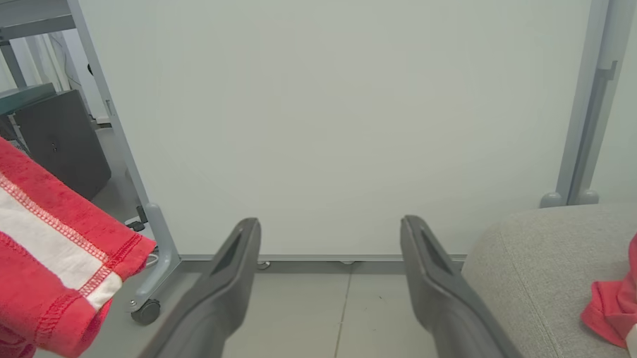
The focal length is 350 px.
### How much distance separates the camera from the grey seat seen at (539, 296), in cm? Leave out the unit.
34.1

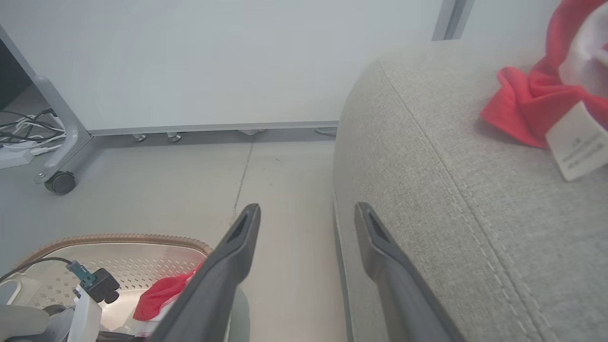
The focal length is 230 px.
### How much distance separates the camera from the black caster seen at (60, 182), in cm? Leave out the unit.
58.3

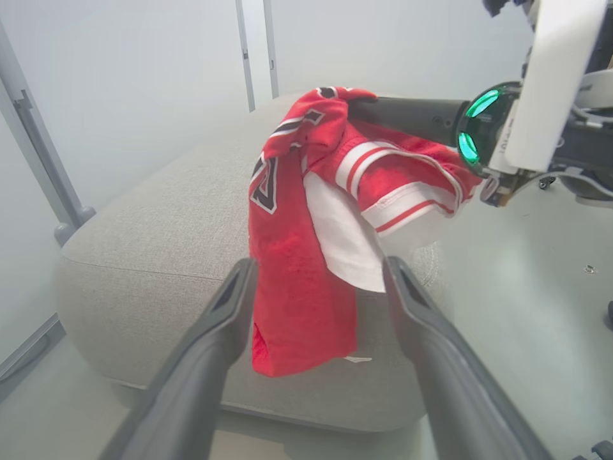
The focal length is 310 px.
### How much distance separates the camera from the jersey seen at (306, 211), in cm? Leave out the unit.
22.2

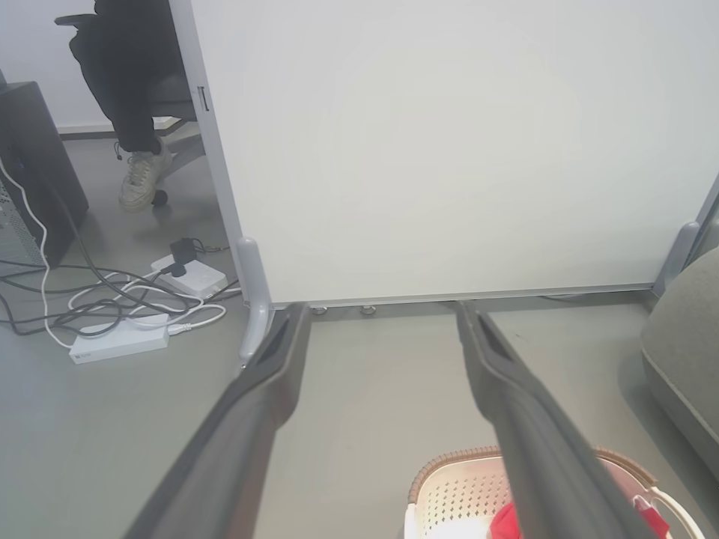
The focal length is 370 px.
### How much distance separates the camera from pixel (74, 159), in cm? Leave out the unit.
209.0

